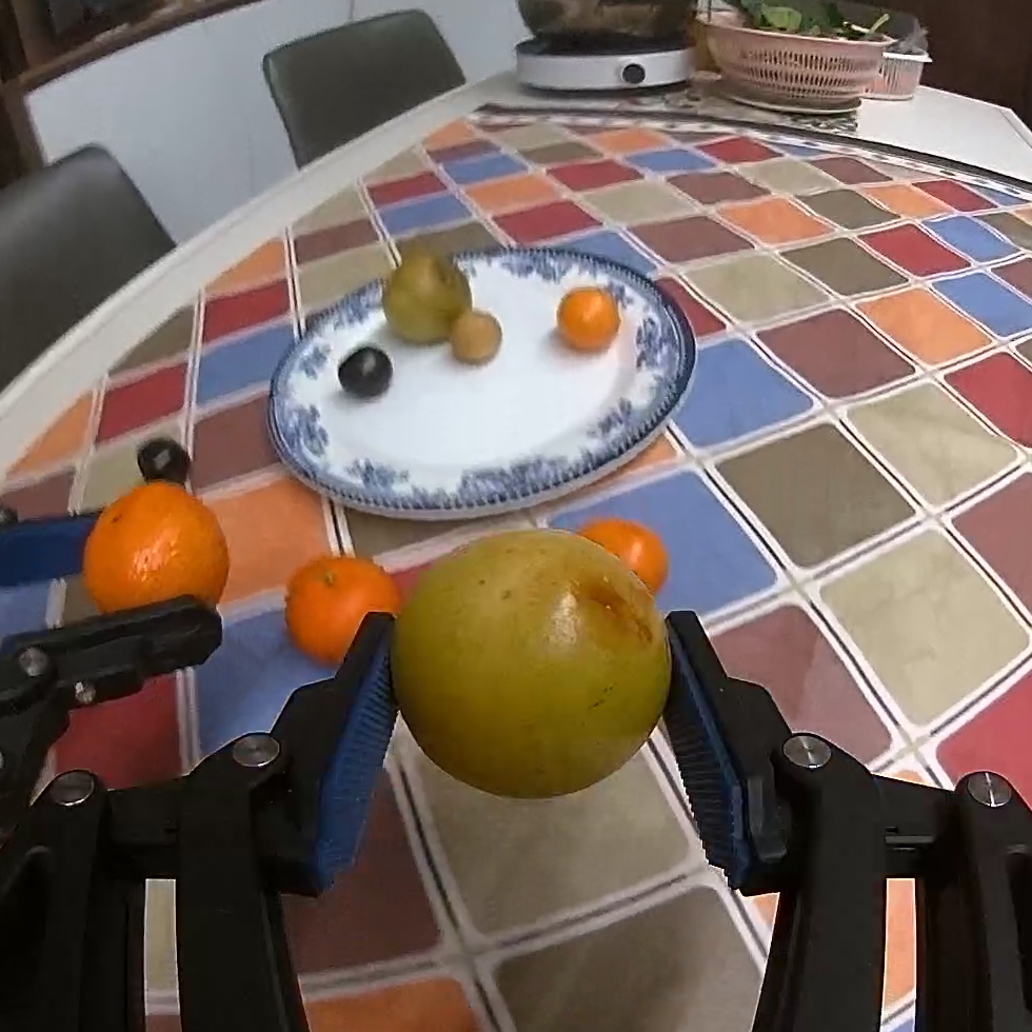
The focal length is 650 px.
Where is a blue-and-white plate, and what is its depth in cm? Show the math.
Location: (521, 428)
Edge pixels: (276, 448), (685, 320)
Span in the image = √((685 − 276)² + (448 − 320)²) = 429 px
Actual span ≈ 21.3 cm
Distance = focal length × actual span ÷ span in the image = 650 × 21.3 ÷ 429 = 32.3 cm
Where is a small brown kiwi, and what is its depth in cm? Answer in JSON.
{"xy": [475, 338], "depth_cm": 32.4}
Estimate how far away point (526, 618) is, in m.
0.091
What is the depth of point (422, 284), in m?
0.330
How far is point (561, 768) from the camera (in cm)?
9.0
